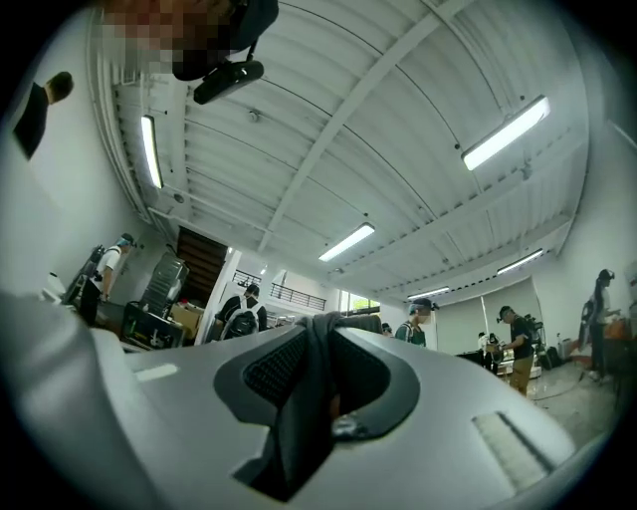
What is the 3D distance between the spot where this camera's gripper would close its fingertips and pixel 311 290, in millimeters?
5709

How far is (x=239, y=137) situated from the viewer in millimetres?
1301

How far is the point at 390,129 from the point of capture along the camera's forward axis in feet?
3.57

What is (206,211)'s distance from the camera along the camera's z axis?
2.41 meters

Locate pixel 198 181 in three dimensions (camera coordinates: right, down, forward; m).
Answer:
(-1.927, -1.102, 1.837)

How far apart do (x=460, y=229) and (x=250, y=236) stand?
12.644 feet

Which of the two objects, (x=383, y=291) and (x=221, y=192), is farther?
(x=383, y=291)

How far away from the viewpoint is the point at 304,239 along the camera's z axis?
277.6cm

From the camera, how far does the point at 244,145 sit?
138.3cm

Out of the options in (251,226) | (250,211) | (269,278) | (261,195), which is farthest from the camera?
(269,278)

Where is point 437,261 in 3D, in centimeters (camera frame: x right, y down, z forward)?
(244.7, 19.8, 272.3)

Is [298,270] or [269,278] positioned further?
[298,270]

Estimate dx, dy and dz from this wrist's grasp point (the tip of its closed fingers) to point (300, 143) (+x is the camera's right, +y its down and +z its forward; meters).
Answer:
(-0.216, -1.169, 1.242)

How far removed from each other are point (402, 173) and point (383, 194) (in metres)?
0.34

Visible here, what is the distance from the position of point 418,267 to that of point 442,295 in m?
2.23

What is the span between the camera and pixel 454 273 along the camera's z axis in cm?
276.1

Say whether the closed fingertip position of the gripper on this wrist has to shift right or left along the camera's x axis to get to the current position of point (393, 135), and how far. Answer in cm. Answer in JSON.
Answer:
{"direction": "right", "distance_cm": 68.5}

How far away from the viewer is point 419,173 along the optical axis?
138.4 centimetres

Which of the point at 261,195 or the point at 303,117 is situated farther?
the point at 261,195

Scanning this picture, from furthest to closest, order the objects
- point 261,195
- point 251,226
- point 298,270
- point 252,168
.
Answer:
point 298,270 > point 251,226 > point 261,195 > point 252,168

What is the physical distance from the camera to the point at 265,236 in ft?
8.45

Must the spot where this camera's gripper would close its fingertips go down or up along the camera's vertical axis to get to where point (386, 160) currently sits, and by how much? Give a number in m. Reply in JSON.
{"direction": "up", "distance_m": 1.006}

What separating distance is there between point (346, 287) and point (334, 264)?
104.8 centimetres

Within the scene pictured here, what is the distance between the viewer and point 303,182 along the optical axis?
5.750 ft

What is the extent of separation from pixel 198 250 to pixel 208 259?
352 millimetres

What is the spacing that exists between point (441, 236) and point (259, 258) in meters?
3.54

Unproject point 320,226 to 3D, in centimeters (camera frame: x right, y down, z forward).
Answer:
(-1.2, -41.2, 240.1)
